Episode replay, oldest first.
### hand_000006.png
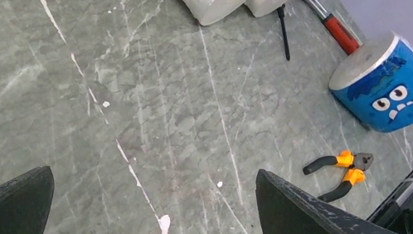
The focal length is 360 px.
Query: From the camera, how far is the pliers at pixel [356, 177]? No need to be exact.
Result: ~0.49m
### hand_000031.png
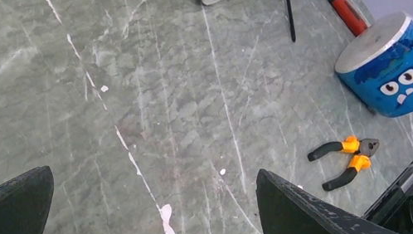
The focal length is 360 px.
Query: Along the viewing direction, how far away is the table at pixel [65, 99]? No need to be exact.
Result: ~0.30m
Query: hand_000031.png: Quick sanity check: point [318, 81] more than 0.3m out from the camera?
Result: yes
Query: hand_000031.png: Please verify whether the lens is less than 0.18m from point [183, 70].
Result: no
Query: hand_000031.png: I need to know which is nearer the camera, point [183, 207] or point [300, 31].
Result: point [183, 207]
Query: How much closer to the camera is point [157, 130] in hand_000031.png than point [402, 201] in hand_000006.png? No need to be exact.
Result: 0.20m
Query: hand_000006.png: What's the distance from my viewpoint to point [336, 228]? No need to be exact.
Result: ~0.09m
